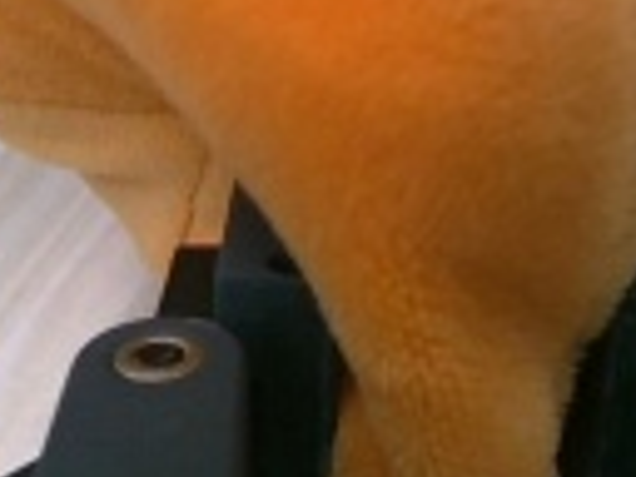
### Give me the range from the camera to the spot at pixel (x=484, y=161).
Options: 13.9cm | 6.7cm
6.7cm

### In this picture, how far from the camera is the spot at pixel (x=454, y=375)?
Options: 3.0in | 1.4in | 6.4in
3.0in

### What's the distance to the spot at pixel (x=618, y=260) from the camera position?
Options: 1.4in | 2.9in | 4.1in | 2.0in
2.9in

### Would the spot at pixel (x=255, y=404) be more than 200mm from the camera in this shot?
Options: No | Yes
No

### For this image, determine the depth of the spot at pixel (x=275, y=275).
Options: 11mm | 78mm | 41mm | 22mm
78mm

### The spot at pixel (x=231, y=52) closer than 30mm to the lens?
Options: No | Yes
No

